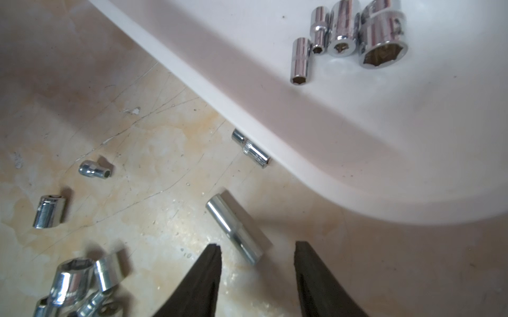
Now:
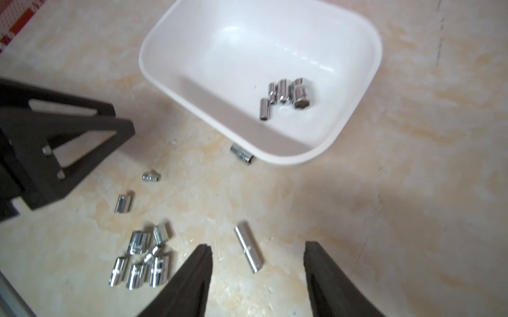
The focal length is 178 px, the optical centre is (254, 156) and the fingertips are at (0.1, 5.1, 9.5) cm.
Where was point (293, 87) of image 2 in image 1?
[366, 17]
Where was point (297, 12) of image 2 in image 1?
out of view
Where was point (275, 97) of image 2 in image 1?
[325, 37]
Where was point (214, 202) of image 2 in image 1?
[200, 224]
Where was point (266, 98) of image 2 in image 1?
[306, 39]
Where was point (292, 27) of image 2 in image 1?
out of view
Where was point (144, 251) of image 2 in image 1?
[81, 297]
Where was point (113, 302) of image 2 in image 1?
out of view
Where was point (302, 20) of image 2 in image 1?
out of view
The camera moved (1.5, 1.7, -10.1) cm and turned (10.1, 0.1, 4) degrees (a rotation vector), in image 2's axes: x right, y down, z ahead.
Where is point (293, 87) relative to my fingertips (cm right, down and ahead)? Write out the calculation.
Match in image 1: (366, 17)
Lens distortion: small
With the camera's turn undone = (366, 17) rotated by (-10.1, -0.1, -4) degrees = (345, 56)
Parallax in x = 345 - 293 = 52 px
Pixels from centre = 345 - 254 = 91 px
Depth = (focal length * move right - pixels from centre * move ahead) / parallax = (178 * 1.5 - 91 * (-10.1)) / 52 = (267 - (-919.1)) / 52 = 1186.1 / 52 = 22.8 cm
Right of the camera ≈ 5.0 cm
Down from the camera ≈ -8.3 cm
Offset = (right, down, depth) - fingertips = (5.0, -8.3, 22.8) - (0.1, 5.1, 9.5) = (4.9, -13.4, 13.3) cm
Between the fingers? no
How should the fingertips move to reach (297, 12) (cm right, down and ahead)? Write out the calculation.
Match in image 1: out of view, so can't triangulate
Depth ≈ 20.6 cm
Right of the camera ≈ 5.0 cm
Down from the camera ≈ -15.7 cm
Offset = (right, down, depth) - fingertips = (5.0, -15.7, 20.6) - (0.1, 5.1, 9.5) = (4.9, -20.8, 11.1) cm
Between the fingers? no
